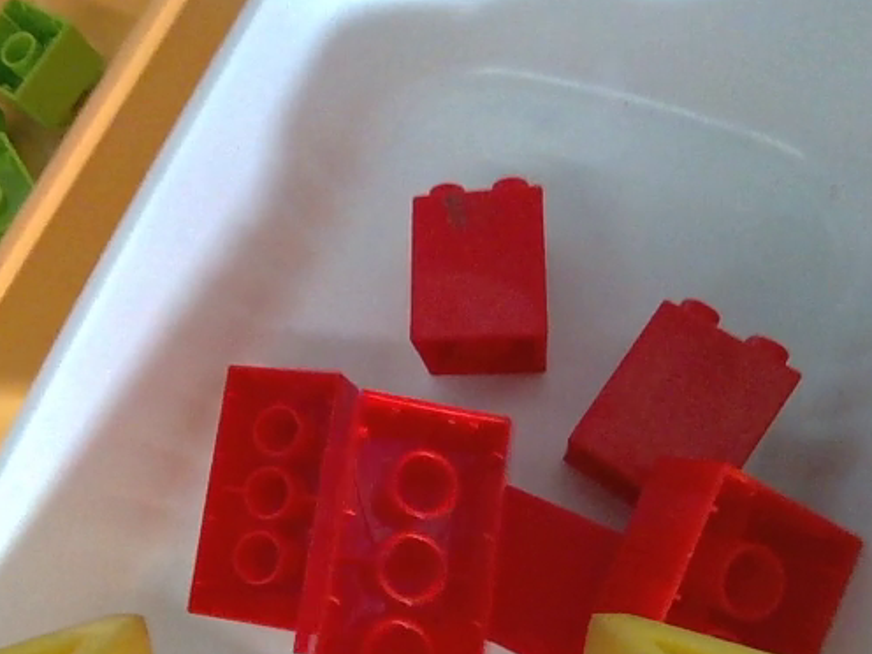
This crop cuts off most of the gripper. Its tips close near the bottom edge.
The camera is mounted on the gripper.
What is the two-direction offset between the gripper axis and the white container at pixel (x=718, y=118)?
Right: 3.7 inches, up: 2.3 inches.
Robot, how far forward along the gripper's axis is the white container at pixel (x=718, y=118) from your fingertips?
5.0 inches.
